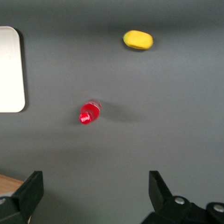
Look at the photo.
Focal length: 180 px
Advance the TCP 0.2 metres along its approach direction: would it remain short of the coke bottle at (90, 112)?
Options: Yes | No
Yes
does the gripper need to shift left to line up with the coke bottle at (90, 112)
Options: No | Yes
Yes
